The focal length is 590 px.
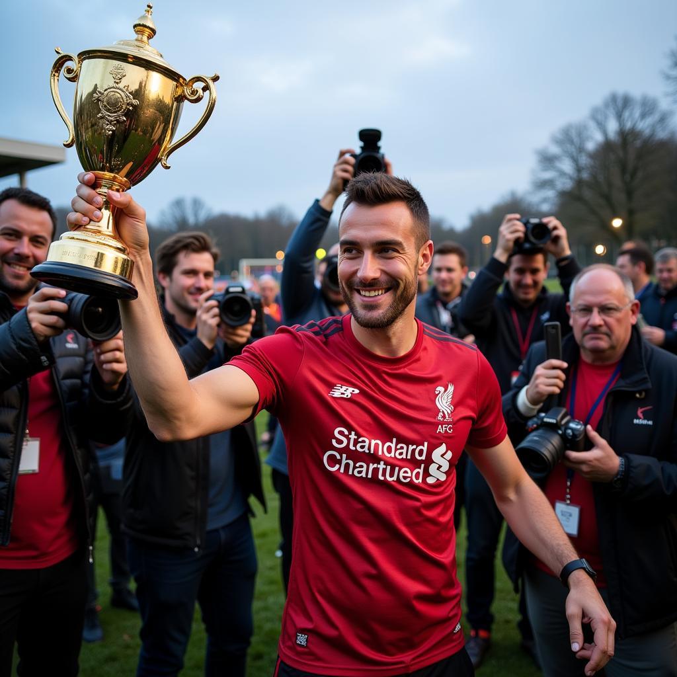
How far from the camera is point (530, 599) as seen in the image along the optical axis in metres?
2.73

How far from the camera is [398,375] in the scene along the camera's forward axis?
6.52 feet

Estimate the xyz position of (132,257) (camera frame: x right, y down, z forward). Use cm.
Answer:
(-52, -20, 148)

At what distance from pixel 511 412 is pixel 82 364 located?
213 centimetres

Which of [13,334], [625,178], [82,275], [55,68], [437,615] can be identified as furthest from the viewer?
[625,178]

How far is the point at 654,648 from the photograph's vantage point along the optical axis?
243 cm

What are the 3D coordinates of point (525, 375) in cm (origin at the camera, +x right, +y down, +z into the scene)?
(100, 20, 314)

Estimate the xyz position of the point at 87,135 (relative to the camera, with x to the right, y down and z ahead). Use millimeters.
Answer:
(-660, -533, 1552)

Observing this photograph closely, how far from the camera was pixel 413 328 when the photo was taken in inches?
83.6

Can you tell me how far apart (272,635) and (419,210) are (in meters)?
3.50

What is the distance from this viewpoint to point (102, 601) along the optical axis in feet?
16.0

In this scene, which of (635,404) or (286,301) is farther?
(286,301)

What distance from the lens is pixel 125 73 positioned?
59.6 inches

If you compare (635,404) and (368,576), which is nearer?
(368,576)

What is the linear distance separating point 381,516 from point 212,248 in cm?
228

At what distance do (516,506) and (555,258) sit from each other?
2212mm

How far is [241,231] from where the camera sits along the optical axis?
2335 inches

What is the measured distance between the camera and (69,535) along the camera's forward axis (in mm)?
2646

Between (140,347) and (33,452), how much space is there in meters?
1.49

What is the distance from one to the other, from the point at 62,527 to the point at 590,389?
2492 mm

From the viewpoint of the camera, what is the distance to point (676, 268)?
6.44 metres

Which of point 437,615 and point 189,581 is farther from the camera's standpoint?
point 189,581

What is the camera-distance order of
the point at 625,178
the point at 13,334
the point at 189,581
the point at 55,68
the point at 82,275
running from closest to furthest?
the point at 82,275 < the point at 55,68 < the point at 13,334 < the point at 189,581 < the point at 625,178
